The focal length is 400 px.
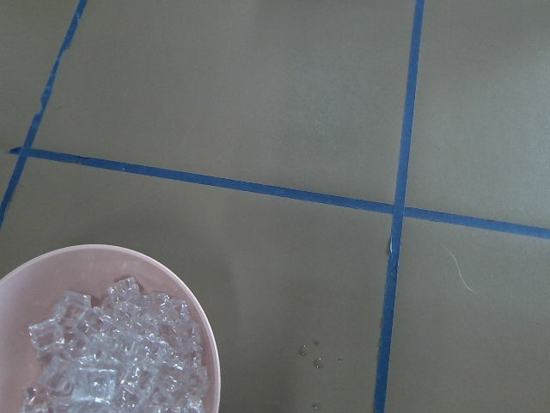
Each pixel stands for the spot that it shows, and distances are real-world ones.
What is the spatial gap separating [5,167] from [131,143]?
13.9 cm

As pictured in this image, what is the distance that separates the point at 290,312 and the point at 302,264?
4.7cm

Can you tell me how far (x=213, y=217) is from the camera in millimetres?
406

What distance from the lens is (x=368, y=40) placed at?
0.458 metres

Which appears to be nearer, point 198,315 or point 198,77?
point 198,315

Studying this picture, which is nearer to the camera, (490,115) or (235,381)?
(235,381)

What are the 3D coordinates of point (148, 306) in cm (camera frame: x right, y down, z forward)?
(-11.2, 8.9, 35.0)

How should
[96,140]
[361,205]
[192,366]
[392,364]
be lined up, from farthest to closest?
[96,140] > [361,205] > [392,364] > [192,366]

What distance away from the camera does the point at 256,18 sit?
0.472 m

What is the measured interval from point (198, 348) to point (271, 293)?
8.5 cm

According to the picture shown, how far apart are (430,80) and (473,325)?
26.1 centimetres

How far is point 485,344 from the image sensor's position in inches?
14.34

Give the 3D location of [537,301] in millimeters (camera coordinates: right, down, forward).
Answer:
(246, 91, 373)

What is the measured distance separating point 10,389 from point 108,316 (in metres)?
0.096

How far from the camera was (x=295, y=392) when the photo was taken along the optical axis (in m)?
0.358

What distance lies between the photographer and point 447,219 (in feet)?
1.303

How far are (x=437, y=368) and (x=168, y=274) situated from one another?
25.4 cm

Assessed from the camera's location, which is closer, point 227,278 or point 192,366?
point 192,366

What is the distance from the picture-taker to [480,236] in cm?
39.2

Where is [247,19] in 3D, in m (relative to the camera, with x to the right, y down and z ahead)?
(-0.034, -0.221, 0.472)

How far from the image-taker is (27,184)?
42.2 centimetres

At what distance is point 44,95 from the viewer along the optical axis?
452 millimetres

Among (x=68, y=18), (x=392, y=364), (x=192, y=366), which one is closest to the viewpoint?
(x=192, y=366)
